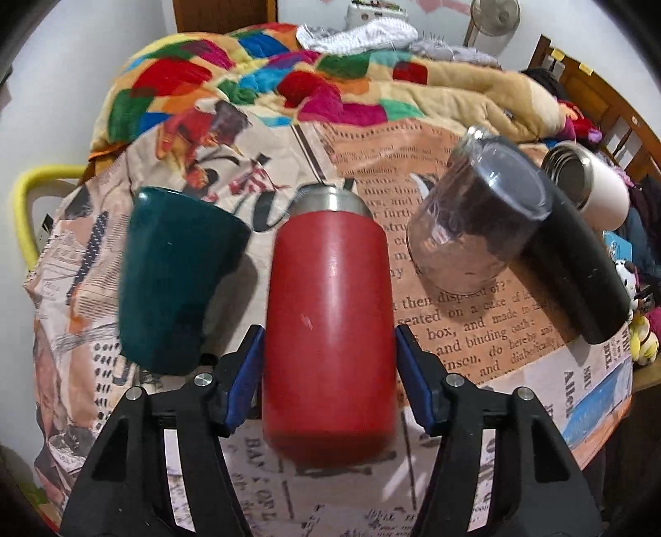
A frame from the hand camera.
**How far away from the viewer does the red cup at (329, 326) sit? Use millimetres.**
~93 millimetres

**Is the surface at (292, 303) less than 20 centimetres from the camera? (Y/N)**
Y

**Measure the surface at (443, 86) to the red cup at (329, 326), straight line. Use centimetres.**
~62.4 centimetres

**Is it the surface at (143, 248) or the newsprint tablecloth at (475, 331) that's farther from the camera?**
The newsprint tablecloth at (475, 331)

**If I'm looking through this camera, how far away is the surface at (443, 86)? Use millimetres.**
~441 millimetres

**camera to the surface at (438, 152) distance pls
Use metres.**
~0.333 metres

